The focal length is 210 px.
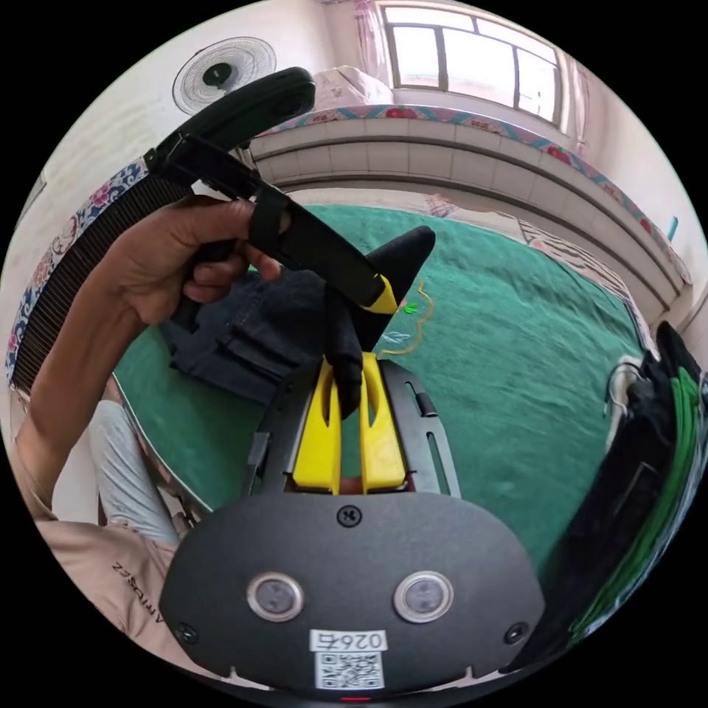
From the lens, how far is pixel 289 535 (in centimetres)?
4.0

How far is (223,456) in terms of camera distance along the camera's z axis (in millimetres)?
260

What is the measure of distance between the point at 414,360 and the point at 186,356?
0.426 metres

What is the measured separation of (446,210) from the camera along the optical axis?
0.516 m

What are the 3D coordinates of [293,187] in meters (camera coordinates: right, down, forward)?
(-0.397, -1.168, 1.092)

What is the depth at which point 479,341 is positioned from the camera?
292 millimetres

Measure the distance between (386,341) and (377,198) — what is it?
0.600 m

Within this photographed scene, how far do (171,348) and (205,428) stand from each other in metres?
0.227

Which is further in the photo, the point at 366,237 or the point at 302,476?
the point at 366,237

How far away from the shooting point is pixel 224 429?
279 mm

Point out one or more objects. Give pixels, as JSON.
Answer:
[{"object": "wall fan", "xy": [221, 70]}, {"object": "black jeans", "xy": [346, 332]}]

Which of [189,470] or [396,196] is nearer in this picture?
[189,470]

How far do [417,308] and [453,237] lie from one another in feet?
0.827

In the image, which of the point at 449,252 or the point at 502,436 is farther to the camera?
the point at 449,252

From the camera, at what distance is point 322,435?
0.073 meters

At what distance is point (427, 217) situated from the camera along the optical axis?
0.457m

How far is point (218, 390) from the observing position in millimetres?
310

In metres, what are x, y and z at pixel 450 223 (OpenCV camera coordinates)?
(0.258, -0.357, 0.439)
